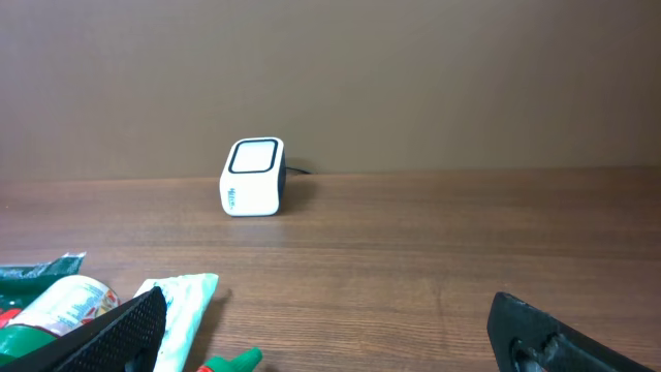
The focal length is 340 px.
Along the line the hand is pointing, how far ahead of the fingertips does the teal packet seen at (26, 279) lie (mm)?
221 mm.
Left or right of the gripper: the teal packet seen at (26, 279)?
Left.
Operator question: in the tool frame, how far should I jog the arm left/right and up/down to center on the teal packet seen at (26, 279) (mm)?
Left: 340 mm, down: 180 mm.
